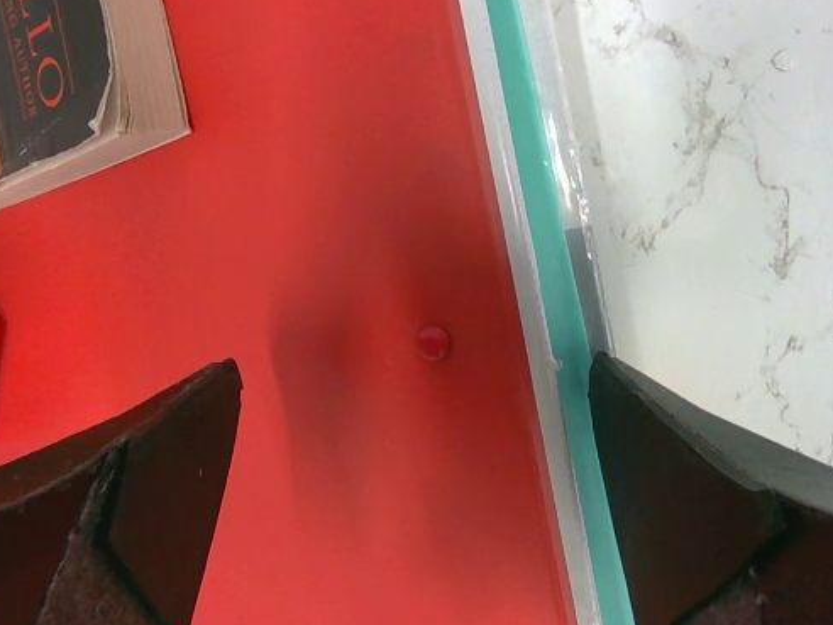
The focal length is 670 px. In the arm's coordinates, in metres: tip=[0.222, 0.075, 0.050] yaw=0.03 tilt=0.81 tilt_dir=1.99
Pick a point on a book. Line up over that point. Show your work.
Book: at (24, 73)
Going straight down, the gripper lands at: (411, 375)
Error right in the picture ≈ -0.104 m
Error up in the picture ≈ 0.072 m
Picture right, in the arm's axes = (cos(yaw), sin(yaw)) = (cos(0.03), sin(0.03)) = (1.000, 0.030)
Picture up, in the arm's axes = (-sin(yaw), cos(yaw)) = (-0.030, 1.000)
Move = error right * picture right + error up * picture up = -0.104 * (1.000, 0.030) + 0.072 * (-0.030, 1.000) = (-0.106, 0.069) m
New position = tip + move = (0.222, 0.075) + (-0.106, 0.069) = (0.116, 0.144) m
Distance to move = sqrt((-0.106)^2 + 0.069^2) = 0.126 m
Lined up already (within 0.02 m)? 0.126 >= 0.02, so no
